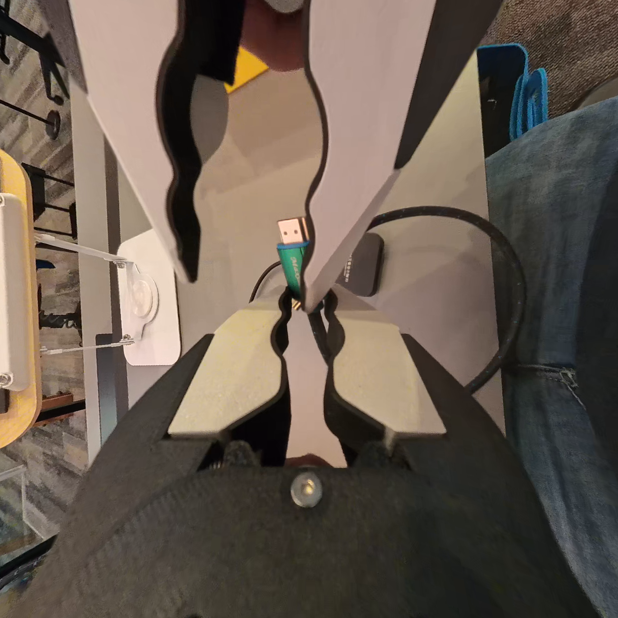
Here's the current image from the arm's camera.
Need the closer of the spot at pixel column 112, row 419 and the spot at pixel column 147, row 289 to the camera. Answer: Pretty sure it's the spot at pixel column 147, row 289.
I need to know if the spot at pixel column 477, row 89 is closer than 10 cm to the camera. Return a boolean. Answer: False
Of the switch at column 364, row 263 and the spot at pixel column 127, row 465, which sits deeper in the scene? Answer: I think the switch at column 364, row 263.
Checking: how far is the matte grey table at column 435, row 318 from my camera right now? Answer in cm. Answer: 23 cm.
